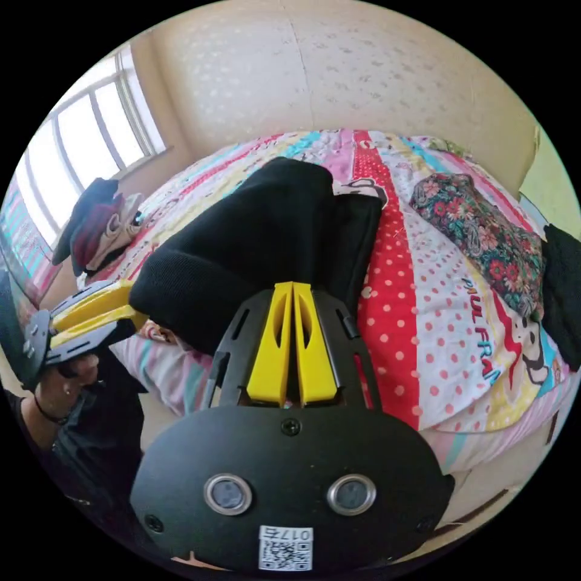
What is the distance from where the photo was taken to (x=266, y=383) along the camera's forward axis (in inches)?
2.45

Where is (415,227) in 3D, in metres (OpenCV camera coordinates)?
(0.212, -0.118, 0.229)

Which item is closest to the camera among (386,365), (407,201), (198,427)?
(198,427)

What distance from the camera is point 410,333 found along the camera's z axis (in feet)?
0.44

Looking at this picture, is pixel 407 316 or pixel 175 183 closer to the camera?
pixel 407 316

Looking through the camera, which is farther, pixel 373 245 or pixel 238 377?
pixel 373 245

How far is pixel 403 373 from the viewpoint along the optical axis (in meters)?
0.12

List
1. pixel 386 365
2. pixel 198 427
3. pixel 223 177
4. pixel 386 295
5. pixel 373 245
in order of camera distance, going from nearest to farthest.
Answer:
pixel 198 427 → pixel 386 365 → pixel 386 295 → pixel 373 245 → pixel 223 177

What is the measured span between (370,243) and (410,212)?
6.52 inches

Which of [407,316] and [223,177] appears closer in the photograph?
[407,316]

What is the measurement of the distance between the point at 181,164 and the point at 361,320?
222.5cm

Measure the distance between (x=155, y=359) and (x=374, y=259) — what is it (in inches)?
12.29

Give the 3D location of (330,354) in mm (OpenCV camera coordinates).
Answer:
(17, 26, 73)

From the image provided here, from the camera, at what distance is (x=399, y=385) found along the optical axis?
11.2cm

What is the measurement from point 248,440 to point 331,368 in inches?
1.71

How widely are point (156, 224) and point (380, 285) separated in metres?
0.67

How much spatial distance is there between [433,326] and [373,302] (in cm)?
6.9

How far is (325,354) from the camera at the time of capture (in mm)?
73

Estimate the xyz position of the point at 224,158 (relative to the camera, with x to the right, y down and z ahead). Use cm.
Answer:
(-45.6, -94.5, 87.5)

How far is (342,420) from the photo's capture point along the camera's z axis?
4.5 cm

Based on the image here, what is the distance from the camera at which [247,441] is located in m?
0.04

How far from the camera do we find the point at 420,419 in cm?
9.0

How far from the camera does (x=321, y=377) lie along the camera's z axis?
2.55 inches
